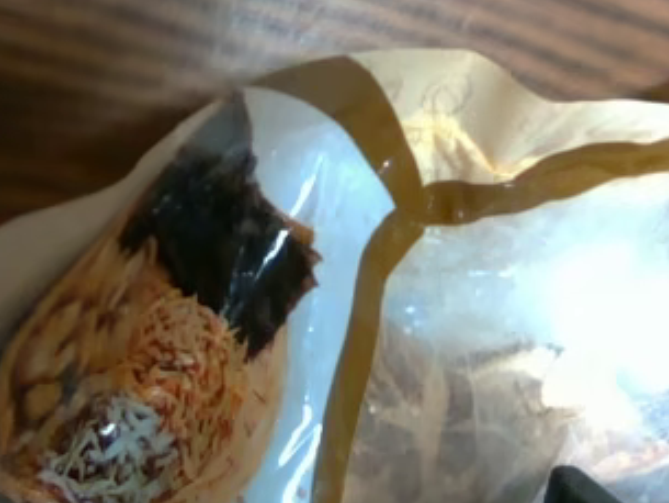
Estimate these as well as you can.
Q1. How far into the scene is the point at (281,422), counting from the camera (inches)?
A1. Approx. 2.6 inches.

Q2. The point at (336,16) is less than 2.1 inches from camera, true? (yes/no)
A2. No.

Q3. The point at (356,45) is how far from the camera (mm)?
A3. Approx. 98 millimetres.

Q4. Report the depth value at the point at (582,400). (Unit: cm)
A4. Approx. 10.9 centimetres.

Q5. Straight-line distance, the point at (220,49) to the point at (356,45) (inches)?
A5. Approx. 0.7 inches.

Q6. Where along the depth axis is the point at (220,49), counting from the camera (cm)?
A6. Approx. 9.3 centimetres.

